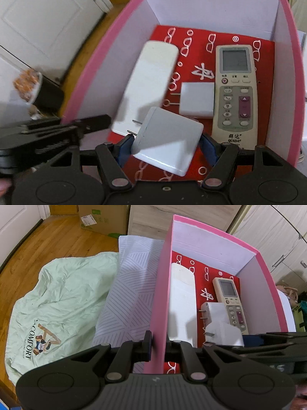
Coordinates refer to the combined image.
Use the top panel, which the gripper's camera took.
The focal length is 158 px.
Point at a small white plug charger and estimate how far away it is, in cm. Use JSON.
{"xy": [196, 100], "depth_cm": 18.7}
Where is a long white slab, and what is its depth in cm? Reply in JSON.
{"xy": [146, 86], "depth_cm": 20.8}
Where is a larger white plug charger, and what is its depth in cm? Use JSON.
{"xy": [168, 136], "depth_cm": 13.1}
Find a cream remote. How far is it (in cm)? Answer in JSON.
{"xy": [235, 90], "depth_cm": 18.0}
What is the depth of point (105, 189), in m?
0.054
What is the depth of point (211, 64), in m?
0.221
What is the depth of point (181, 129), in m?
0.132
